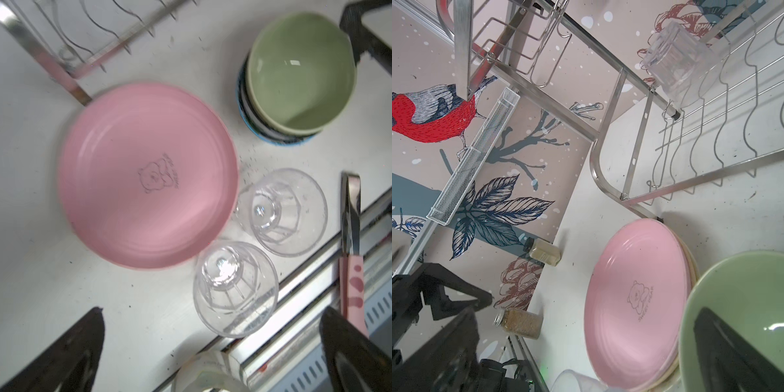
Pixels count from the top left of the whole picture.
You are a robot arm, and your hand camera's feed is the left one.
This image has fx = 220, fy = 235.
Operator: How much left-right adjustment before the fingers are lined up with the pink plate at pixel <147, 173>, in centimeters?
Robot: left: 7.4 centimeters
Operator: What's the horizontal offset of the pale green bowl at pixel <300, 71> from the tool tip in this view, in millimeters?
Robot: right: 112 millimeters
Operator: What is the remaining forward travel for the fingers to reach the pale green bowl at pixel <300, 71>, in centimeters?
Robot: about 23.4 centimeters
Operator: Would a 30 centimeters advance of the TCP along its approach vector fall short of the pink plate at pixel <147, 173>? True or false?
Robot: false
